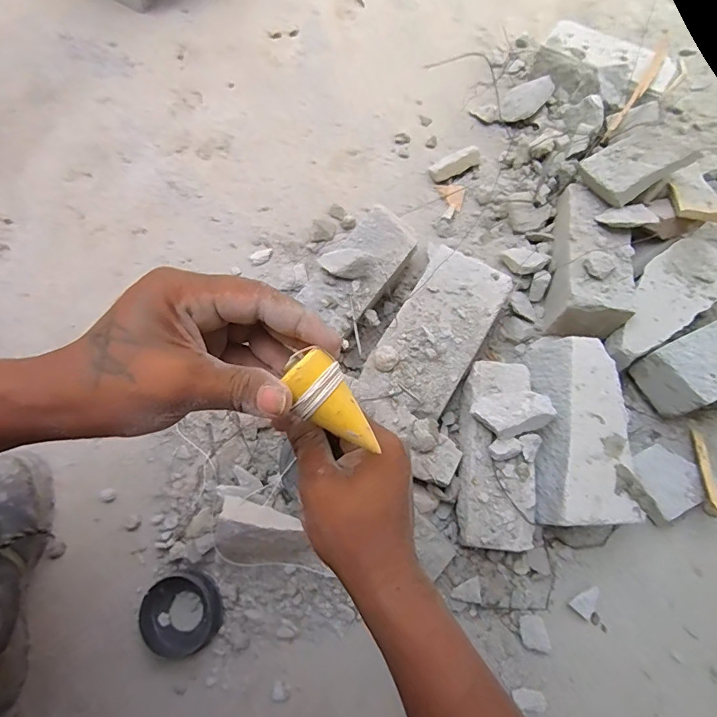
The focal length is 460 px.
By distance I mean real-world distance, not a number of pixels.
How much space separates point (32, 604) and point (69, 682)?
0.323ft

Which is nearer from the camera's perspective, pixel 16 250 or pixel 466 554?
pixel 466 554

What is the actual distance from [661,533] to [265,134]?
2.695 ft

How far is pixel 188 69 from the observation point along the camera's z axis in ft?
2.725

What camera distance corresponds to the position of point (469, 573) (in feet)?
1.656

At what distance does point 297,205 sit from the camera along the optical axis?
0.718 meters

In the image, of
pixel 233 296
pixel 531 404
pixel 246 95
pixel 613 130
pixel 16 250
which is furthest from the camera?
pixel 246 95

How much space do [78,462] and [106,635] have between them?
20.3 cm

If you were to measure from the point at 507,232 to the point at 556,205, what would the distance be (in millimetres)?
76

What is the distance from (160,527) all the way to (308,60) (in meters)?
0.838

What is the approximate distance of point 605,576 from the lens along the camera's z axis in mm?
526

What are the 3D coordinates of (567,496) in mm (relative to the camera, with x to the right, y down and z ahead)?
(206, 136, 456)

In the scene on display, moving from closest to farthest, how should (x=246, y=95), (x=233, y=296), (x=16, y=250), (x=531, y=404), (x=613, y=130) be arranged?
(x=233, y=296) < (x=531, y=404) < (x=613, y=130) < (x=16, y=250) < (x=246, y=95)

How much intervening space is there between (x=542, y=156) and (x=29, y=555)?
845mm

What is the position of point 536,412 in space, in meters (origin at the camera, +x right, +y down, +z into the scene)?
(0.182, 0.055, 0.473)

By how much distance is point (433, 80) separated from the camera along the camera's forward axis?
2.615 ft

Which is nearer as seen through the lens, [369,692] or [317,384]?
[317,384]

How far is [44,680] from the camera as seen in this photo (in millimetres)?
498

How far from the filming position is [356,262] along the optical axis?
1.751 ft

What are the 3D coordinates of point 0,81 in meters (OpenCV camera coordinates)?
(-0.654, -0.506, 0.818)

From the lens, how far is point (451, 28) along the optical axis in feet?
2.845

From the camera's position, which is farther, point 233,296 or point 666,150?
point 666,150

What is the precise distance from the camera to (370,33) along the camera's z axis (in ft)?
2.863
